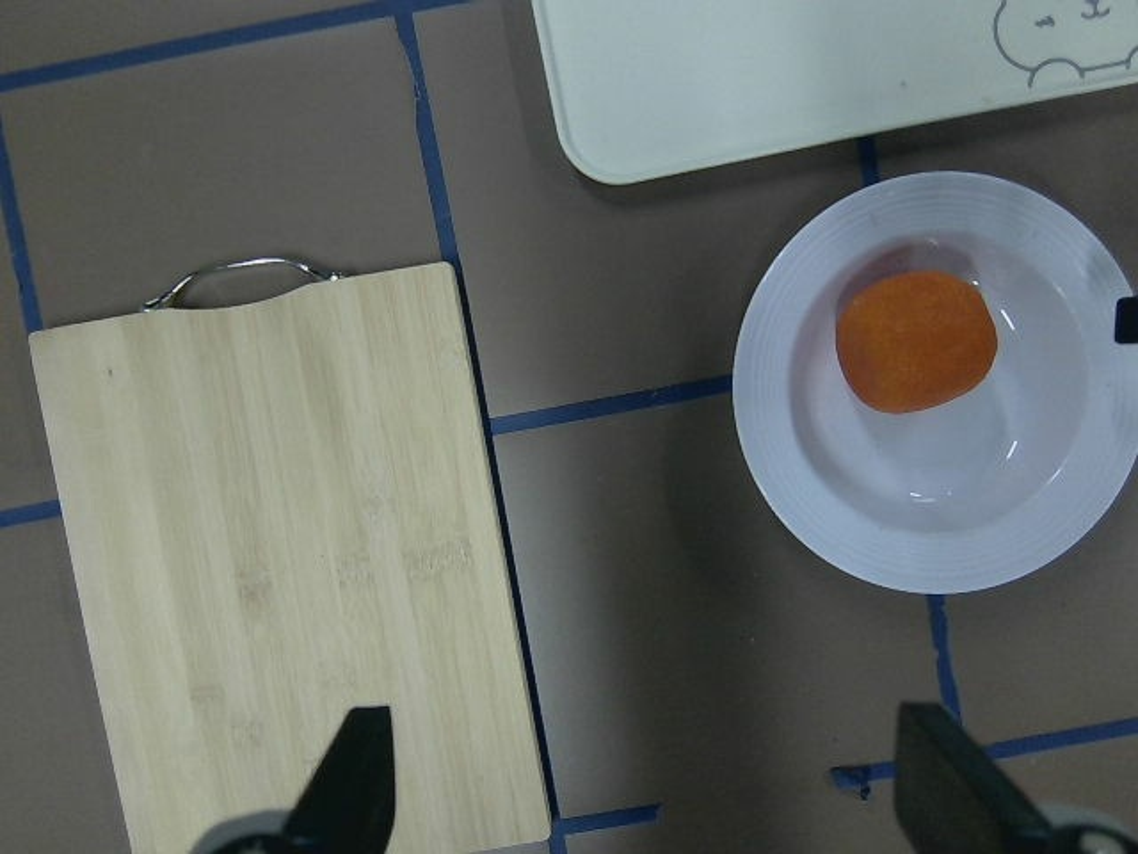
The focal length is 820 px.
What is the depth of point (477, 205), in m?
0.466
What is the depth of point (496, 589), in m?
0.467
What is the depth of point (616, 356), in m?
0.471
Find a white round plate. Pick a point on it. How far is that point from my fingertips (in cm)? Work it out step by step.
Where the fingertips would meet: at (637, 726), depth: about 16.0 cm
White round plate: at (957, 497), depth: about 46.3 cm
Forward = object depth - fingertip depth = 46.3 - 16.0 = 30.3 cm
Right of the fingertips: about 20.3 cm
Down from the fingertips: about -2.0 cm
Distance = sqrt(forward^2 + right^2 + down^2) = sqrt(30.3^2 + 20.3^2 + (-2.0)^2) = 36.5 cm
